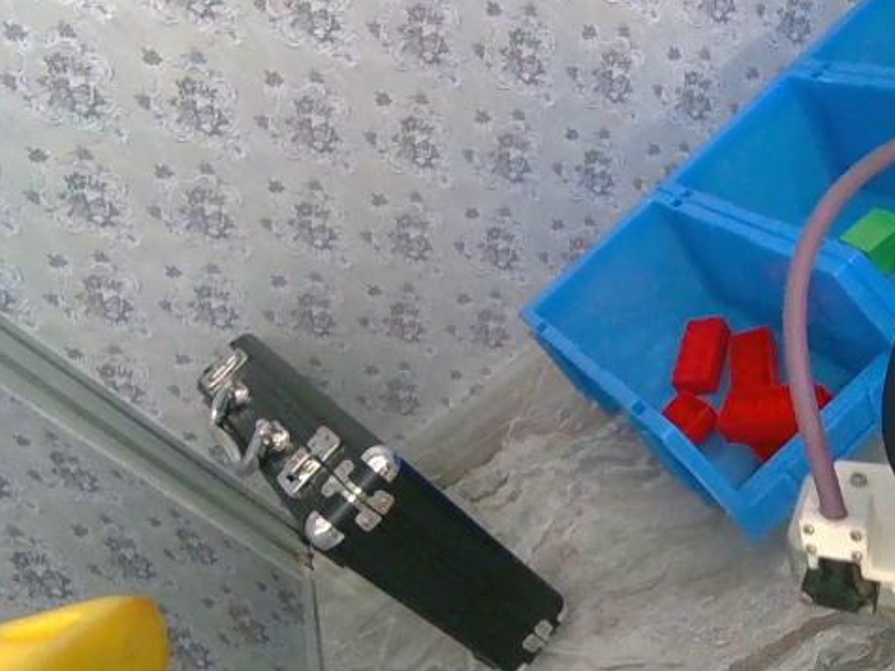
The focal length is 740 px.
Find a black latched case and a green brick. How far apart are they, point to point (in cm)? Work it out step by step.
Black latched case: pixel (369, 514), depth: about 39.3 cm
Green brick: pixel (882, 234), depth: about 53.3 cm
Gap across the image: about 38.5 cm
Depth gap = 53.3 - 39.3 = 14.0 cm
Straight-line distance = sqrt(gap across the image^2 + depth gap^2) = sqrt(38.5^2 + 14.0^2) = 41.0 cm
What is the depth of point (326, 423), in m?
0.444
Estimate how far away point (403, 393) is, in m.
0.759
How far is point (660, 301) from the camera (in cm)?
61.8
